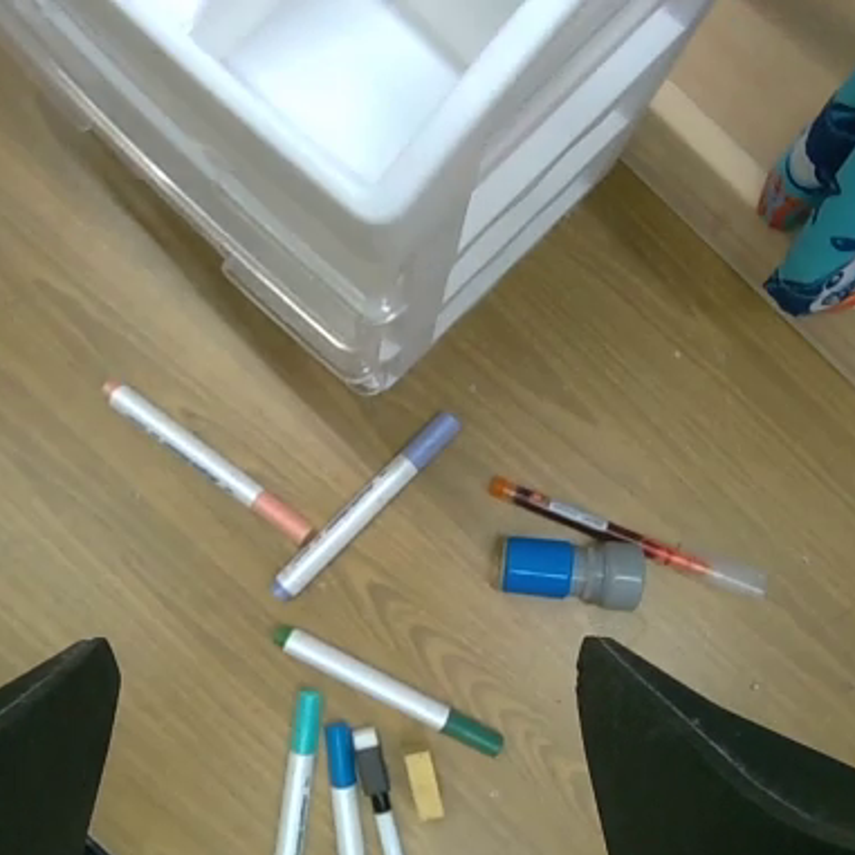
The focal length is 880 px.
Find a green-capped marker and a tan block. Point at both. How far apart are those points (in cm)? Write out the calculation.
Green-capped marker: at (384, 690), depth: about 42.9 cm
Tan block: at (423, 782), depth: about 41.6 cm
Offset across the image: about 4.5 cm
Depth offset = 42.9 - 41.6 = 1.3 cm
Straight-line distance = sqrt(offset across the image^2 + depth offset^2) = sqrt(4.5^2 + 1.3^2) = 4.7 cm
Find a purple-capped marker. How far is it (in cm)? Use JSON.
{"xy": [369, 506], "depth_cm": 43.0}
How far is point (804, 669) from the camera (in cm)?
43.7
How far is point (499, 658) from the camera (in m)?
0.437
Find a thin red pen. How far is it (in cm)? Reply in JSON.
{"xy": [672, 557], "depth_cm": 43.1}
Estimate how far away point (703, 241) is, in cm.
43.8
